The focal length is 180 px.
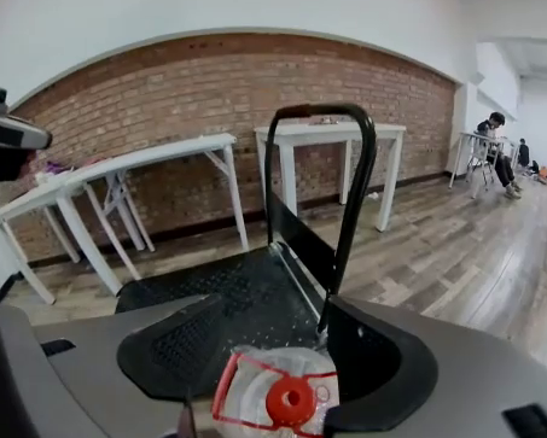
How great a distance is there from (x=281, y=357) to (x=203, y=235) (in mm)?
1248

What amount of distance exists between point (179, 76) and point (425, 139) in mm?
2608

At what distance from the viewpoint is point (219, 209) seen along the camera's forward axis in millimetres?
1402

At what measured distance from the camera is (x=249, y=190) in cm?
140.3

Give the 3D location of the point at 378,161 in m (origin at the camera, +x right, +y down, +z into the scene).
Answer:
(1.072, -0.581, 1.655)

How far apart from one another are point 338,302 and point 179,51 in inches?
57.45

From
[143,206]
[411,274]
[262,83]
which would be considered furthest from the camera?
[143,206]

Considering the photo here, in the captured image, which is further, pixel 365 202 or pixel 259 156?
pixel 365 202

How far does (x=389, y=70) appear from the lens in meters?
1.225

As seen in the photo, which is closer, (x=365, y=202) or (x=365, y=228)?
(x=365, y=228)

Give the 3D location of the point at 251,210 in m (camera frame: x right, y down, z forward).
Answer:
(-0.180, -0.070, 1.494)

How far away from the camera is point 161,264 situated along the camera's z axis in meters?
1.145

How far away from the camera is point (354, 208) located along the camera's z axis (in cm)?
30.5

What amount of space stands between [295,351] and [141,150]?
1383 mm

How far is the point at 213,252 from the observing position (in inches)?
48.72

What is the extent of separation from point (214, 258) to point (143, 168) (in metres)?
0.815

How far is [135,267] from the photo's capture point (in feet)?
3.680

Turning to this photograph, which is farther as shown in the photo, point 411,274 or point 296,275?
point 411,274

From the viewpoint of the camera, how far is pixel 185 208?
131.2 cm

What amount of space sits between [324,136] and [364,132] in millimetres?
571

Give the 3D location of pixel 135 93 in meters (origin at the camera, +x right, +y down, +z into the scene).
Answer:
(-0.886, -0.803, 0.844)

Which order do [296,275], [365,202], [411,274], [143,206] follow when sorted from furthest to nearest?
[365,202], [143,206], [411,274], [296,275]

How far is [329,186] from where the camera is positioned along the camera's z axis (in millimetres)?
1608
